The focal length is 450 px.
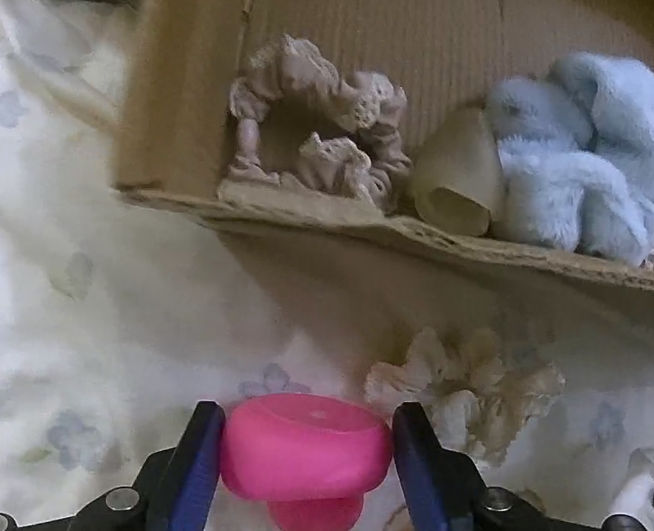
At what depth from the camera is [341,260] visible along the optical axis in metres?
0.151

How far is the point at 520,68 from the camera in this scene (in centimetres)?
16.9

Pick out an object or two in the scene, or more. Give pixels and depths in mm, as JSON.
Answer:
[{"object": "pink toy", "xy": [301, 451], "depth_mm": 98}, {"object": "open cardboard box", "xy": [195, 13], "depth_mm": 79}]

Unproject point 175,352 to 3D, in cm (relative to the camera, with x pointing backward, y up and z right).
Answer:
(-13.7, -2.7, -4.8)

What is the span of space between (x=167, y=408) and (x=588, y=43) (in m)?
0.239

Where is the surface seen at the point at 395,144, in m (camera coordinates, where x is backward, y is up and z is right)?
(-0.152, 0.042, 0.024)

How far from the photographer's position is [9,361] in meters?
0.127

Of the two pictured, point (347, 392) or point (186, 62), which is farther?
point (347, 392)

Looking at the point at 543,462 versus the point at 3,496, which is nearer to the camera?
the point at 3,496

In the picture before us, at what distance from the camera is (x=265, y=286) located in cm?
14.6

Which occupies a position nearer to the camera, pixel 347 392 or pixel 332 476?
pixel 332 476

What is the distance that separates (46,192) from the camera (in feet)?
0.445

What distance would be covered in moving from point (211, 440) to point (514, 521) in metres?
0.071

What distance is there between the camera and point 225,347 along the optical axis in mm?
140

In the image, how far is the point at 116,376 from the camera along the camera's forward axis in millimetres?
133

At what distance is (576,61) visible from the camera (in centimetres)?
13.6

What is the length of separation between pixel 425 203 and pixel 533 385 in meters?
0.066

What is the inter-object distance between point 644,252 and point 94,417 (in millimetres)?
194
